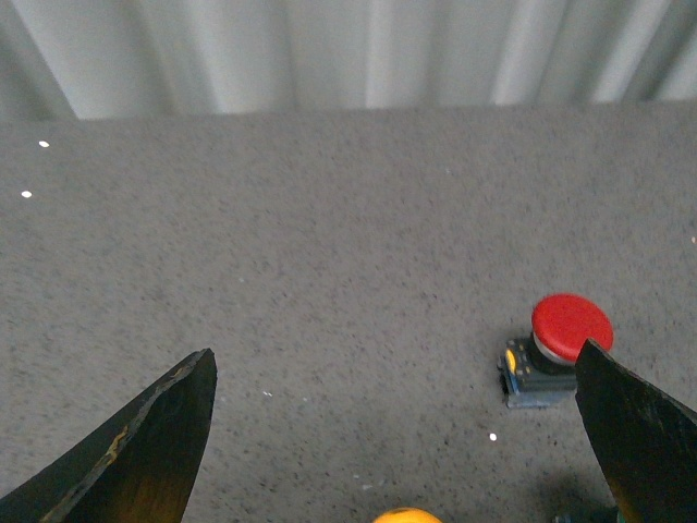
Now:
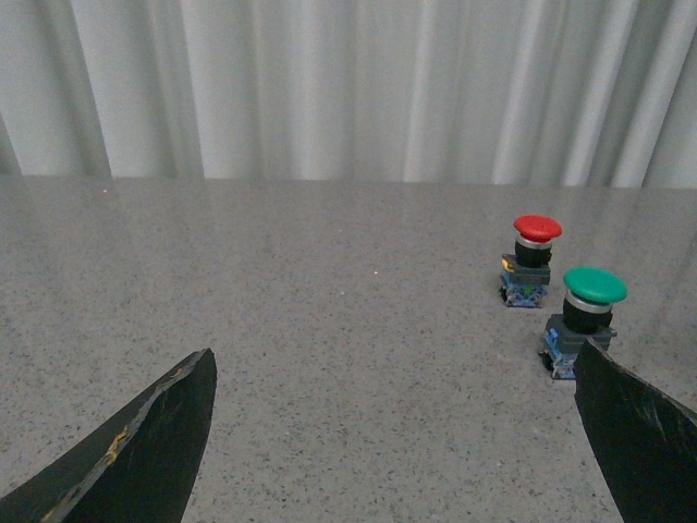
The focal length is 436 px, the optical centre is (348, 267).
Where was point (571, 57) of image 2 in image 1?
out of view
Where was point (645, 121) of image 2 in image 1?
out of view
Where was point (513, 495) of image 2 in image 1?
out of view
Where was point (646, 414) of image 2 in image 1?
on the gripper
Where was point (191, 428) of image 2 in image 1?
on the gripper
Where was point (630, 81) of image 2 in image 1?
out of view
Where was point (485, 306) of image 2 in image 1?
[471, 410]
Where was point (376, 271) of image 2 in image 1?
[313, 332]
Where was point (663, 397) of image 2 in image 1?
on the gripper
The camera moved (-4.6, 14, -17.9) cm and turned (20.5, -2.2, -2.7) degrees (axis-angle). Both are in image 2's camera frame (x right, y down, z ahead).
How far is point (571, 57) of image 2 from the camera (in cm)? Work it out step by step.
In image 1: out of view, so can't triangulate
Estimated depth ≈ 62.8 cm
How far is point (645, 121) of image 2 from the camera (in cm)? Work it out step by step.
In image 1: out of view, so can't triangulate
Estimated depth ≈ 65.4 cm
